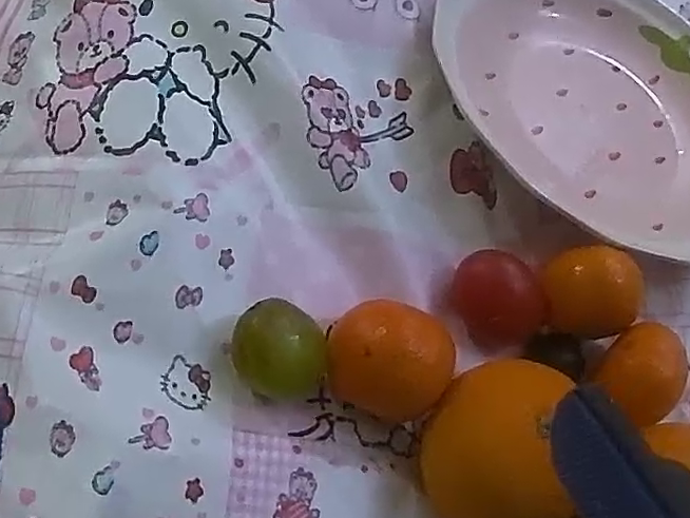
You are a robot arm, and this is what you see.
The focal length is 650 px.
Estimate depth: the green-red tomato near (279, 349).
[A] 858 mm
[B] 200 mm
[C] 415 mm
[B] 200 mm

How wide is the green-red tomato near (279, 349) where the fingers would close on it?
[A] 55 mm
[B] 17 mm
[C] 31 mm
[C] 31 mm

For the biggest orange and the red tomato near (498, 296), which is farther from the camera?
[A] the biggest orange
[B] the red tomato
[B] the red tomato

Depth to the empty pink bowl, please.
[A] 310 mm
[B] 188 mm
[A] 310 mm

